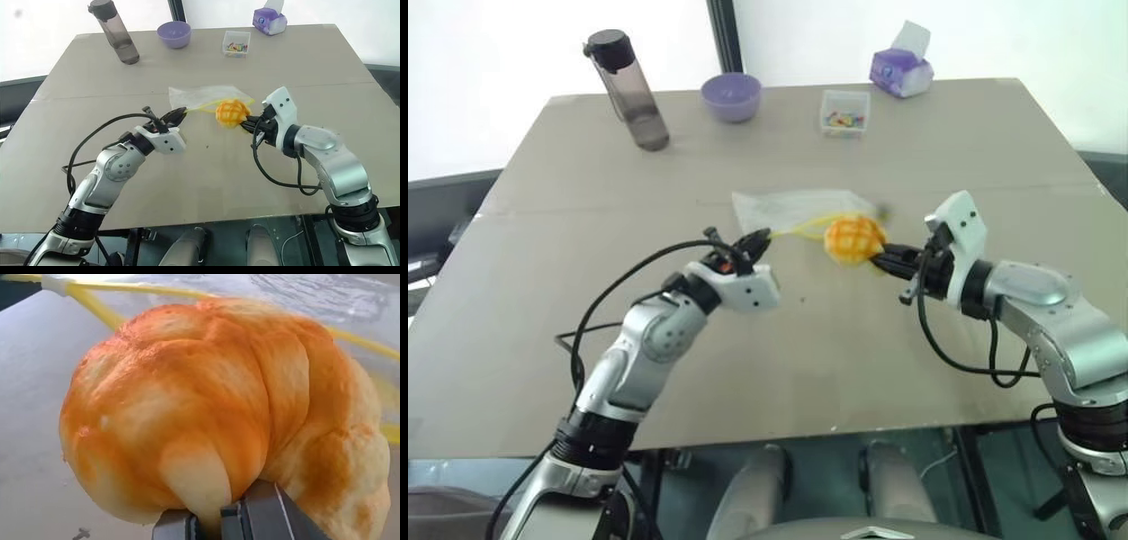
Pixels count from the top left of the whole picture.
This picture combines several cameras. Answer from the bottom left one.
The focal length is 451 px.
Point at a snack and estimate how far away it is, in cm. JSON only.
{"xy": [216, 418], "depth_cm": 8.1}
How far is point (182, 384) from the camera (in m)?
0.082
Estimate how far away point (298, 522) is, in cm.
7.2
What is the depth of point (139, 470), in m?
0.082
